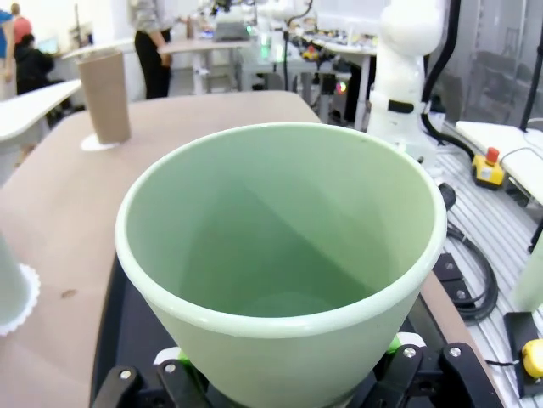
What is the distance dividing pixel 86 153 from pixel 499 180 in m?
0.94

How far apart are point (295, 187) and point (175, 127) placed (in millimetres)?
485

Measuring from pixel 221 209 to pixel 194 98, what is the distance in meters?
0.64

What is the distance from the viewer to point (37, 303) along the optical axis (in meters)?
0.23

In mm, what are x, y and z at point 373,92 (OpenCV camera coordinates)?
(218, -248, 603)

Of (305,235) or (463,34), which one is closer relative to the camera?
(305,235)

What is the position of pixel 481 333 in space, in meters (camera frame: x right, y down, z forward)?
(0.316, 0.187, 0.363)

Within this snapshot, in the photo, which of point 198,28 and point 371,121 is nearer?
point 371,121

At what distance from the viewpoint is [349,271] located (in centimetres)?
12.7

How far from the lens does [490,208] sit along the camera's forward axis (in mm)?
605

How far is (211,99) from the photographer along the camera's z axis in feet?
2.22

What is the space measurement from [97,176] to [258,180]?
1.262 ft

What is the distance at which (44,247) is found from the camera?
0.943 feet

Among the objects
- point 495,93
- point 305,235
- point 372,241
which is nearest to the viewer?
point 372,241

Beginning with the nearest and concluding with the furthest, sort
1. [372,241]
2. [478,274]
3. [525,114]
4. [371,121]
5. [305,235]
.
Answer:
1. [372,241]
2. [305,235]
3. [478,274]
4. [371,121]
5. [525,114]

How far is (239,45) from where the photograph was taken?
1575mm

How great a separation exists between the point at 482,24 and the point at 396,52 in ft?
9.49

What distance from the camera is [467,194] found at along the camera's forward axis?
2.141ft

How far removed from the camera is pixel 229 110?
24.17 inches

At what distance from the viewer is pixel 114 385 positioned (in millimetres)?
79

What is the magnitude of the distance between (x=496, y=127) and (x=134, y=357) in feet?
3.87

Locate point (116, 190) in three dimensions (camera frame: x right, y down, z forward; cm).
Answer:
(-20.8, -2.5, 38.0)

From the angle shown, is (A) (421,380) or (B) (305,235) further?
(B) (305,235)
